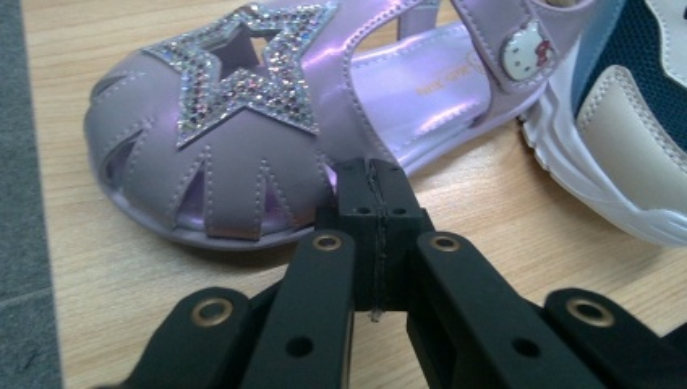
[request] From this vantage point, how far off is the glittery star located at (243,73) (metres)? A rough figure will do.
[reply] roughly 0.10 metres
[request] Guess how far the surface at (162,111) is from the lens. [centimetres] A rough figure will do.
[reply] roughly 10 centimetres
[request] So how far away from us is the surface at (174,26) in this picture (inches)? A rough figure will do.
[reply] roughly 6 inches
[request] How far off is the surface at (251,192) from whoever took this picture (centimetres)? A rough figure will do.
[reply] roughly 10 centimetres
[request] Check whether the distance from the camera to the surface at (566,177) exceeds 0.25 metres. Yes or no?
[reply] no
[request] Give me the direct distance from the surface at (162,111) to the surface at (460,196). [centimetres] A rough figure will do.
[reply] roughly 11 centimetres
